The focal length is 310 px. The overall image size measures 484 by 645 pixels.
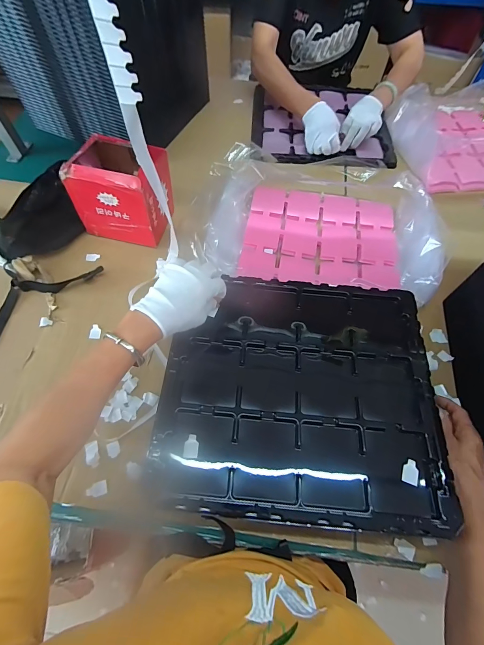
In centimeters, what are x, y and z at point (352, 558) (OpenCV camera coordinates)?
(14.4, 30.7, 40.9)

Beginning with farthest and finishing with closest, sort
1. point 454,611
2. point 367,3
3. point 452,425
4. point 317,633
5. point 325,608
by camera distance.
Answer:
point 367,3 > point 452,425 > point 454,611 > point 325,608 > point 317,633

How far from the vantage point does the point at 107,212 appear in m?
0.597

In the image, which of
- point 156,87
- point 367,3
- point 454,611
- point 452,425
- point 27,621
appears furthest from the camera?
point 367,3

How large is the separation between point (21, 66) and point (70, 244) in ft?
1.357

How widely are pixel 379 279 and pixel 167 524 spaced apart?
53.0cm

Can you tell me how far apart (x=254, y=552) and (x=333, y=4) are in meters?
1.184

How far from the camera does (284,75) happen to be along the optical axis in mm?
790

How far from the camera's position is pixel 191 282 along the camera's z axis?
1.368ft

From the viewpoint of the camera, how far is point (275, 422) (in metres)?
0.414

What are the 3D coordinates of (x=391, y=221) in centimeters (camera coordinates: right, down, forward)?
(32.0, -21.5, 67.1)

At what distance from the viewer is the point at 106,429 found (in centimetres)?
47.5

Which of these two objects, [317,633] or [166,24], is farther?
[166,24]

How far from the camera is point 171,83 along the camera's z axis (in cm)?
74.0

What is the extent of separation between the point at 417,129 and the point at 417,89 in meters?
0.126

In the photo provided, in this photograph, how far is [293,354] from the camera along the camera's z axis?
0.454 meters

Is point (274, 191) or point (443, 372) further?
point (274, 191)

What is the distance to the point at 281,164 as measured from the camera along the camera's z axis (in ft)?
2.494

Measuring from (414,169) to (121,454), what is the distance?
2.747 ft

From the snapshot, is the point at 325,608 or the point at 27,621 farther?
the point at 325,608

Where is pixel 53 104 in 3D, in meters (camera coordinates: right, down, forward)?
(-0.443, -0.513, 0.738)

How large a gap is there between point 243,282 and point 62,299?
1.124ft

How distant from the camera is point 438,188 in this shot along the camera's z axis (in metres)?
0.720
